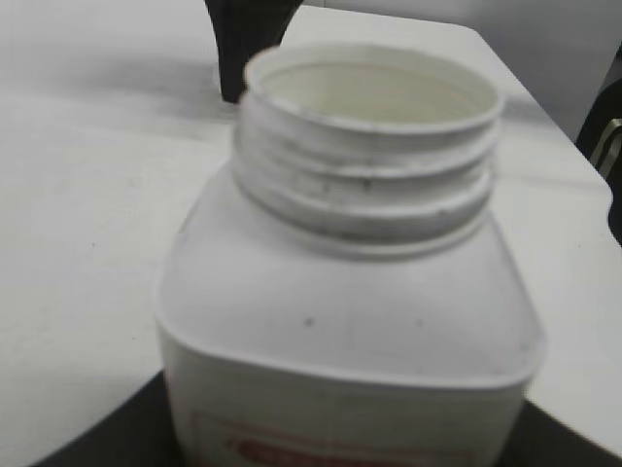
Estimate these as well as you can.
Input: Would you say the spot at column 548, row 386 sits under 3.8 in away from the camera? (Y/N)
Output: N
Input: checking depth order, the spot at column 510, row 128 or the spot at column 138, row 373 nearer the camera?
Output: the spot at column 138, row 373
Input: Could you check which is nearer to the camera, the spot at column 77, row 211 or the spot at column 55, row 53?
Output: the spot at column 77, row 211
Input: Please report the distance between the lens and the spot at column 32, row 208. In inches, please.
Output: roughly 9 in
